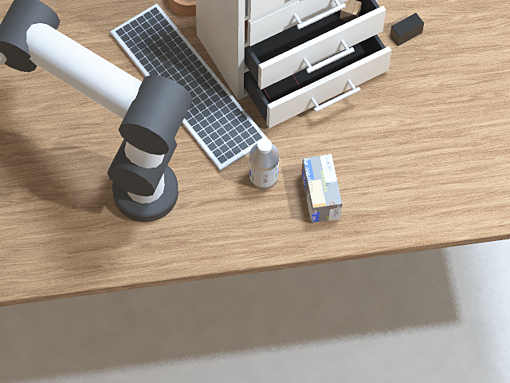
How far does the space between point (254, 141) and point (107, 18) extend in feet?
1.535

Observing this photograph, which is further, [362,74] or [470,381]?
[470,381]

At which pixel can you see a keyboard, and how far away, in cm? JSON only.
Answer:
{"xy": [187, 68], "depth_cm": 383.4}

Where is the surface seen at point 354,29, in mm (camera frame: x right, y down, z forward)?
(214, -349, 3680)

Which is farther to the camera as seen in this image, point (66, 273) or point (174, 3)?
point (174, 3)

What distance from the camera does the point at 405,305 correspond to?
454.9cm

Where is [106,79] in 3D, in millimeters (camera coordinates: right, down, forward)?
(-296, -223, 3394)

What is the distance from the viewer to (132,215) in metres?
3.658

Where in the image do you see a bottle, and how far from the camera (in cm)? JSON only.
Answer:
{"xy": [264, 165], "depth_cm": 362.1}

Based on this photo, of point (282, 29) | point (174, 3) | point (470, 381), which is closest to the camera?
point (282, 29)

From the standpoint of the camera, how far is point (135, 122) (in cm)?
329.9

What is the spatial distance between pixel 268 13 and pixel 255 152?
0.974 feet

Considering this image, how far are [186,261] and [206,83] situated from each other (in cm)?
43.0

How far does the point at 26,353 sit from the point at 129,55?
1013 millimetres

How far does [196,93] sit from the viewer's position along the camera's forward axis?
3.809m

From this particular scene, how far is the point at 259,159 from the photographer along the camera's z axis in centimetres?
361.6

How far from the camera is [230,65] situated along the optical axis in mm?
3736

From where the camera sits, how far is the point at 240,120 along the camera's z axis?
3778 mm

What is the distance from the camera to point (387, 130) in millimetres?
3790
